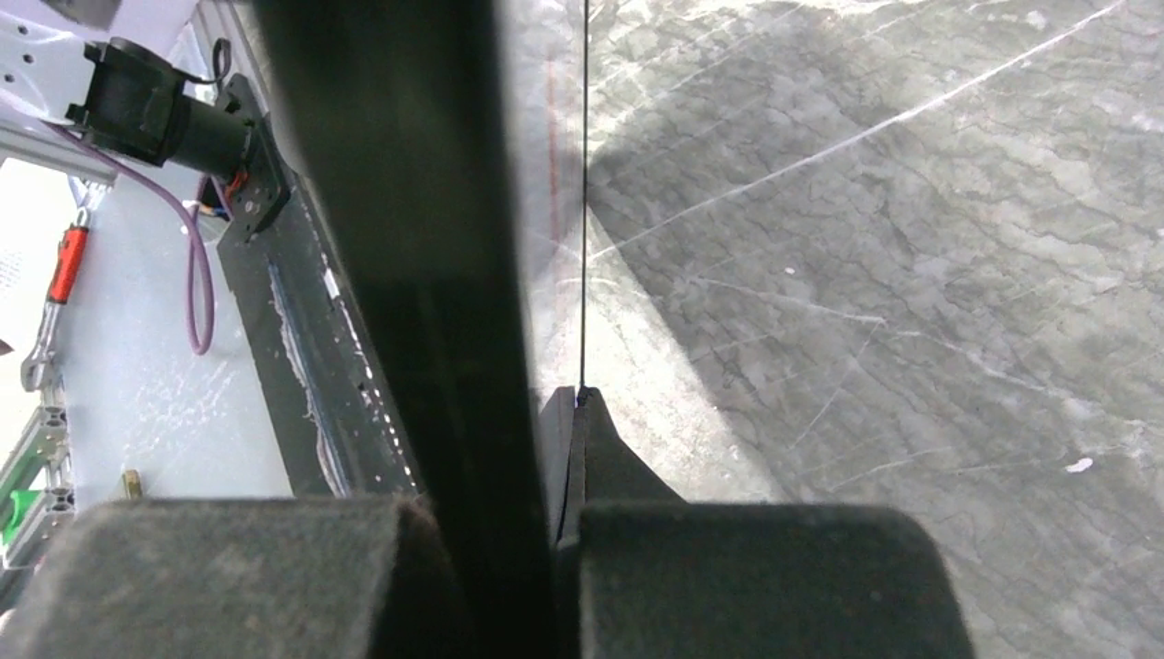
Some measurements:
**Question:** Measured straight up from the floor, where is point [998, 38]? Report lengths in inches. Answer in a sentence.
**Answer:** Measured up from the floor, point [998, 38] is at 0.0 inches.

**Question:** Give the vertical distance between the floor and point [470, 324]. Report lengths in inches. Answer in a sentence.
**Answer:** Relative to the floor, the height of point [470, 324] is 9.4 inches.

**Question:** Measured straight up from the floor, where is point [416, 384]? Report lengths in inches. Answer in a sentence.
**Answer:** Measured up from the floor, point [416, 384] is at 9.4 inches.

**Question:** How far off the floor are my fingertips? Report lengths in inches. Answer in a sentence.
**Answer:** The fingertips are 5.9 inches off the floor.

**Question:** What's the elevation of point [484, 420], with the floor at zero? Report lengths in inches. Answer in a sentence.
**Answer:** Relative to the floor, the height of point [484, 420] is 9.2 inches.

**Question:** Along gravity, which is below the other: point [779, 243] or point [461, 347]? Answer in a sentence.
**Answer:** The one that's lower is point [779, 243].

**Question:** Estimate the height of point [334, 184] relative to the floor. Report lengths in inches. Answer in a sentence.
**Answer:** Relative to the floor, the height of point [334, 184] is 9.9 inches.

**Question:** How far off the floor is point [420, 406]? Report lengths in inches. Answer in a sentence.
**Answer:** Relative to the floor, the height of point [420, 406] is 9.4 inches.

